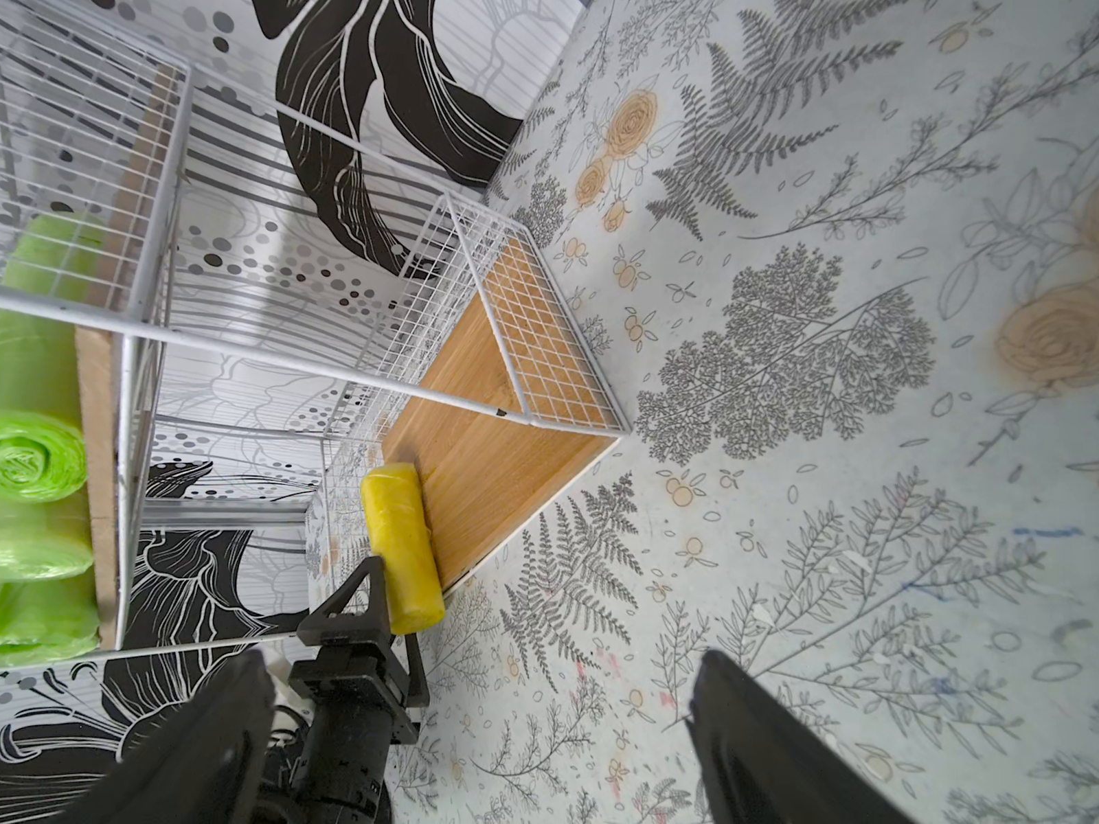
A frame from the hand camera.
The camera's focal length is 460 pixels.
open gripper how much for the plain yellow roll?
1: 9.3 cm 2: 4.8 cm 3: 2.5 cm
2
